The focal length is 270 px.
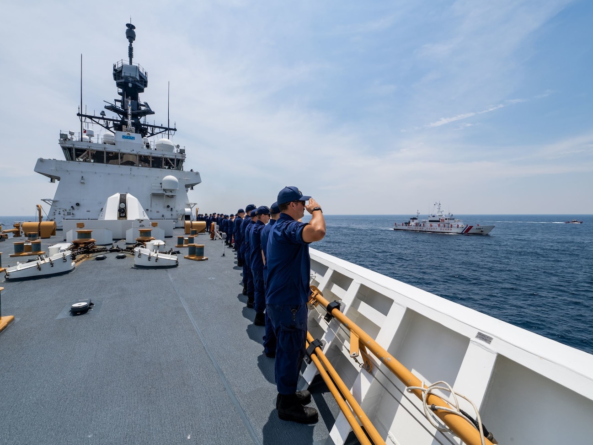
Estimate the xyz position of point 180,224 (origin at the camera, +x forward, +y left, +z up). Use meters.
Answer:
(20.21, 8.63, -0.20)

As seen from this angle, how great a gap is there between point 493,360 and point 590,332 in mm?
15407

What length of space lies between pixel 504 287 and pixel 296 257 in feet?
70.2

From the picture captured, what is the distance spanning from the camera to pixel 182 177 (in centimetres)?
2026

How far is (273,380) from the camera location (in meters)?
2.73

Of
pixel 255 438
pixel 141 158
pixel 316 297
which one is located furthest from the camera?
pixel 141 158

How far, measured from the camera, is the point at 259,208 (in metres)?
5.07

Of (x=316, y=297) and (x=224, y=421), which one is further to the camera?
(x=316, y=297)

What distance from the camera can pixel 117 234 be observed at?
40.9 ft

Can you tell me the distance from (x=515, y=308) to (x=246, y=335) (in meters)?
15.9

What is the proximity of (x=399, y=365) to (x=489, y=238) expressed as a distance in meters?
59.2

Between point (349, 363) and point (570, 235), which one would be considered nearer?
point (349, 363)

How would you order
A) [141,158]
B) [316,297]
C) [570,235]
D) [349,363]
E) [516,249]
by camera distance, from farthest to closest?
[570,235] → [516,249] → [141,158] → [316,297] → [349,363]

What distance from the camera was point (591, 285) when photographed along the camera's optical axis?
19.0 m

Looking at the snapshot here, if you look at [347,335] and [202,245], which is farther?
[202,245]

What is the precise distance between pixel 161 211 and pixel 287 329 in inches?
740

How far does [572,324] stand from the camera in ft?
39.9

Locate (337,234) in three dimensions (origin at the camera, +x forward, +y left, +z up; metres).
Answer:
(59.38, -8.82, -2.76)

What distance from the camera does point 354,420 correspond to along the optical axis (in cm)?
174

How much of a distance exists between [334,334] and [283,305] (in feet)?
2.69

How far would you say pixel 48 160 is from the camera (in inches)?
623

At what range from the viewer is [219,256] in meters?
9.71

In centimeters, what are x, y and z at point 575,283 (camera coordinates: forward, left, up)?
(1960, -1972, -433)
